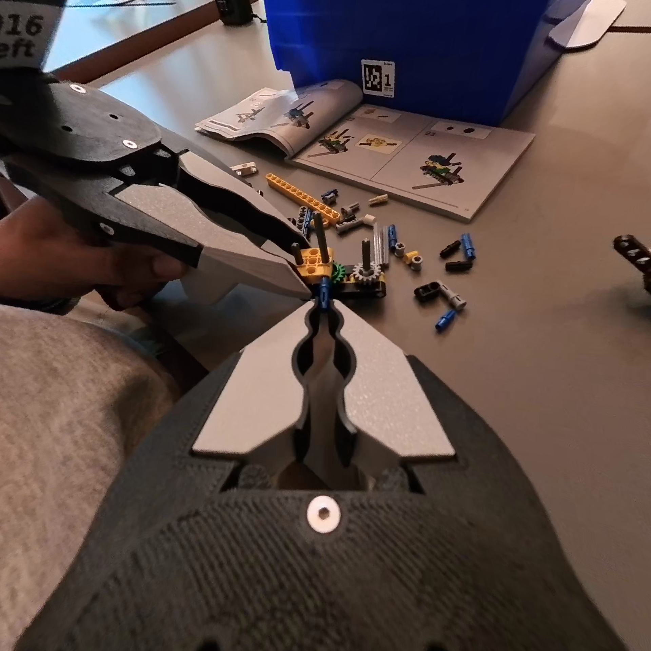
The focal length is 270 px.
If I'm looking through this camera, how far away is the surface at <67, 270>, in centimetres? 14.8 cm
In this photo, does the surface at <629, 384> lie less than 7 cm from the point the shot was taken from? No
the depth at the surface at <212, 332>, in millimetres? 191 mm
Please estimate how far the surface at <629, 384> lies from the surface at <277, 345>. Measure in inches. 6.8 in
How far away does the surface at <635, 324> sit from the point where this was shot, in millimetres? 149 mm
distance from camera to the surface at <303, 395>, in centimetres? 7.9 cm
